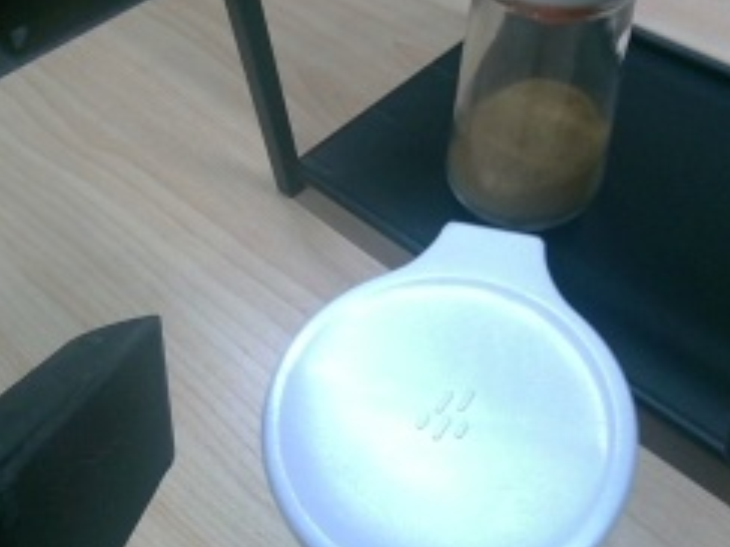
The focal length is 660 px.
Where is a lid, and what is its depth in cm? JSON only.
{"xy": [452, 425], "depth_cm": 13.4}
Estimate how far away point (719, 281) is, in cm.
29.6
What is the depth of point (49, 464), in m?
0.07
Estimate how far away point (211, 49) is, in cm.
45.4
